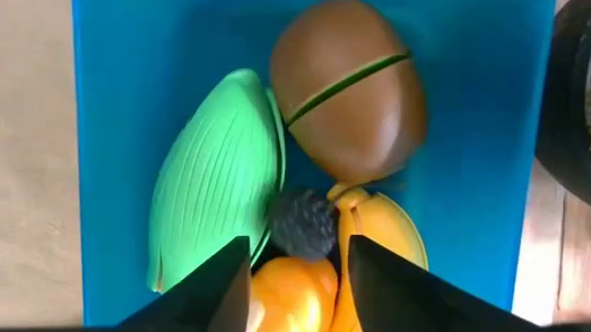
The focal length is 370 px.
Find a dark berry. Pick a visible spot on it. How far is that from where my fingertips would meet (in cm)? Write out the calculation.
Where the fingertips would meet: at (305, 250), depth ≈ 10.9 cm
Dark berry: at (304, 224), depth ≈ 13.3 cm
Ahead = object depth - fingertip depth = 13.3 - 10.9 = 2.4 cm
Right of the fingertips ≈ 0.2 cm
Down from the fingertips ≈ -0.6 cm
Distance = √(ahead² + right² + down²) = √(2.4² + 0.2² + (-0.6)²) = 2.5 cm
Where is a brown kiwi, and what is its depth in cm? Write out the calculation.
Location: (349, 102)
Edge pixels: (314, 6), (383, 178)
Size in pixels = √((383 - 314)² + (178 - 6)²) = 185 px
True size ≈ 6.5 cm
Depth = focal length · true size / size in pixels = 370 · 6.5 / 185 = 13.0 cm
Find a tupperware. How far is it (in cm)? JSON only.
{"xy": [105, 120], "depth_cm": 17.6}
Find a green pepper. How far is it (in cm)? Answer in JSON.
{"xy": [218, 181], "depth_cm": 12.7}
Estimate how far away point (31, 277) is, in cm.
19.1
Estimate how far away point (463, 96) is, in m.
0.15
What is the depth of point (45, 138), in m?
0.18
